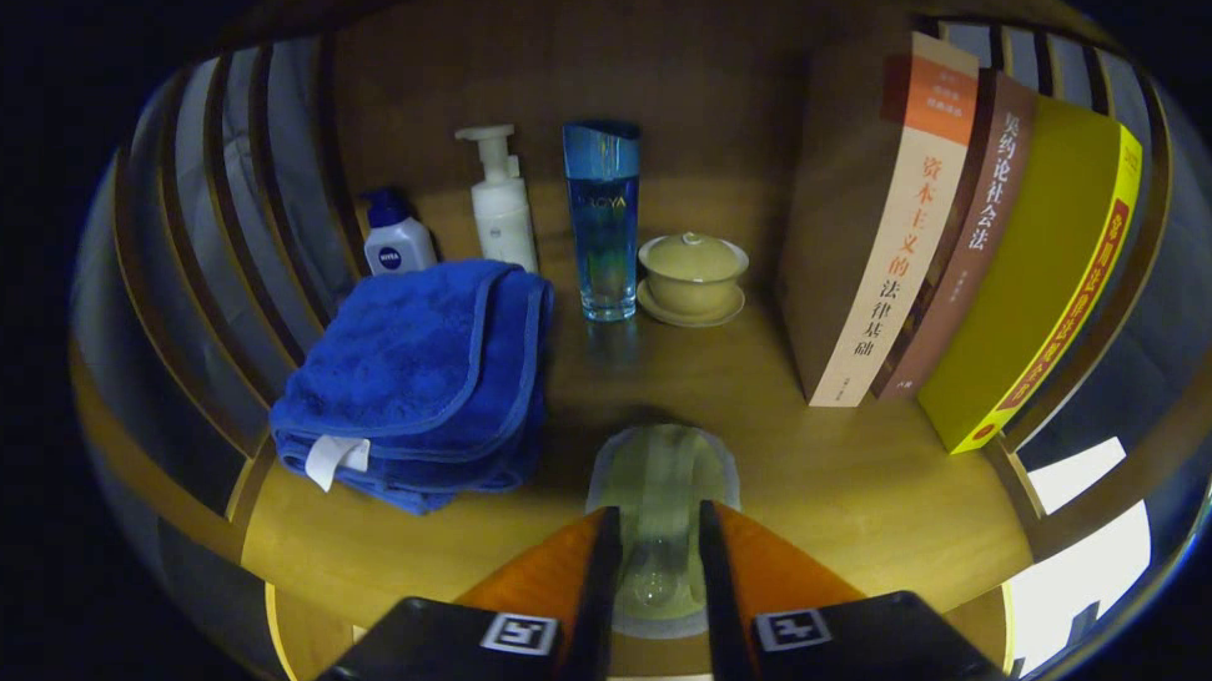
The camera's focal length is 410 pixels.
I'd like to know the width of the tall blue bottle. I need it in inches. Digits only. 2
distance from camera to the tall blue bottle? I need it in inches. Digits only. 9
